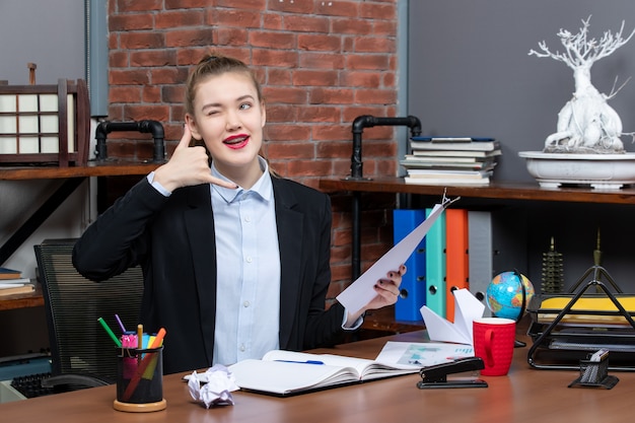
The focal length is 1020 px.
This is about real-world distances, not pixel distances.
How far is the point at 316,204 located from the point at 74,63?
4.67 ft

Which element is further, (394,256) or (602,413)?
(394,256)

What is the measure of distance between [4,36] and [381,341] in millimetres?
1815

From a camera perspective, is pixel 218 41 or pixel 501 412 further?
pixel 218 41

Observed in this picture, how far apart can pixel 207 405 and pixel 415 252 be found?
1833 millimetres

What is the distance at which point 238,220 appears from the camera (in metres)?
2.49

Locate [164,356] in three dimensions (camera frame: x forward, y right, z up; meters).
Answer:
(2.47, -0.37, -0.35)

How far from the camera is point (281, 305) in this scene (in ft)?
8.16

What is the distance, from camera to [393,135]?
13.1 ft

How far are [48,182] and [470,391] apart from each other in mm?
2109

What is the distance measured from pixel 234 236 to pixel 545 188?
1.16m

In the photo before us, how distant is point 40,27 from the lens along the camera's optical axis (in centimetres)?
354

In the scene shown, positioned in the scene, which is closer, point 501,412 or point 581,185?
point 501,412

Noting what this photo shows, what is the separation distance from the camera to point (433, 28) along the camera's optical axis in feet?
12.7

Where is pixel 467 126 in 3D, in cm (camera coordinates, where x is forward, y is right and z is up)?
(378, 55, 32)

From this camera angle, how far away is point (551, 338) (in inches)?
87.1

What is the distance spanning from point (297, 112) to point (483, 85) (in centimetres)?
69

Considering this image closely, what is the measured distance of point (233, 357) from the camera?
2.45 metres

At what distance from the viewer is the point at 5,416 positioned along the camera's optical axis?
176cm

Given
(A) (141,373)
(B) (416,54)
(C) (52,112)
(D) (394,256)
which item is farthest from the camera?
(B) (416,54)

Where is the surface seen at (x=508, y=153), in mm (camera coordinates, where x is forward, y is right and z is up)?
(3660, 685, 207)

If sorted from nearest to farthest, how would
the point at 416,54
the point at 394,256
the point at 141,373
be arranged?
the point at 141,373 → the point at 394,256 → the point at 416,54

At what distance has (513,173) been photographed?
12.0 feet
